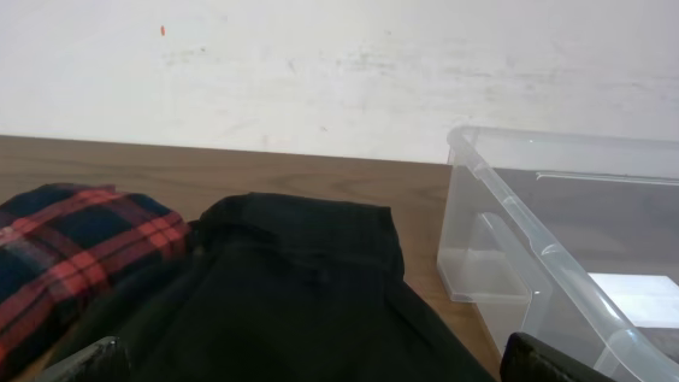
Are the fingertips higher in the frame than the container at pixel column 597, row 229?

No

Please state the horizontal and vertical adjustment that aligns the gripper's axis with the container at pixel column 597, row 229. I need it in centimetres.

30.2 centimetres right, 11.6 centimetres down

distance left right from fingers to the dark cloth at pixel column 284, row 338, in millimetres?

15 millimetres left

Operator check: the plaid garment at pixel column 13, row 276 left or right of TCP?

Left

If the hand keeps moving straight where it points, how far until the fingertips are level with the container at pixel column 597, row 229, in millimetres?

287 millimetres

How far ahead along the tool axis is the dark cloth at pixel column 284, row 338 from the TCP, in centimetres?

13.1 centimetres

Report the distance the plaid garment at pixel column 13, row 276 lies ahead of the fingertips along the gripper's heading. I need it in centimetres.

15.2 centimetres

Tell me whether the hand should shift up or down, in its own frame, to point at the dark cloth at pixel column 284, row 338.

Down

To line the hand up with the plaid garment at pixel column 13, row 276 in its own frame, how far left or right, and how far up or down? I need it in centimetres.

20.3 centimetres left, 8.2 centimetres down

